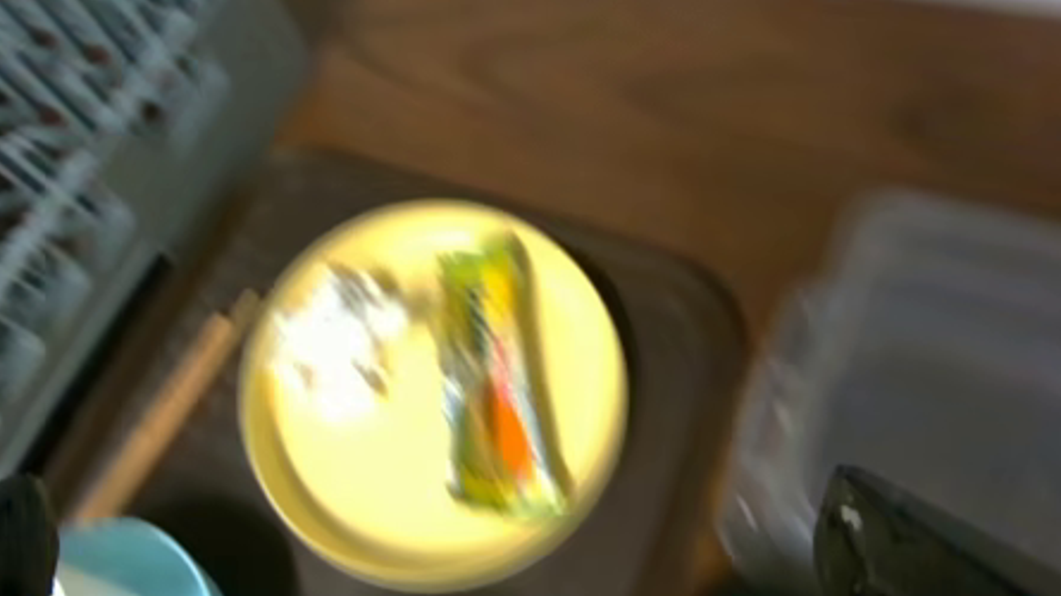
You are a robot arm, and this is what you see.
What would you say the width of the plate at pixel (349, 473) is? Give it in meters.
~0.189 meters
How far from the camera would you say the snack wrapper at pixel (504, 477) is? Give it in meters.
~0.355 meters
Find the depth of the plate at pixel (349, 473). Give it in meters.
~0.377 meters
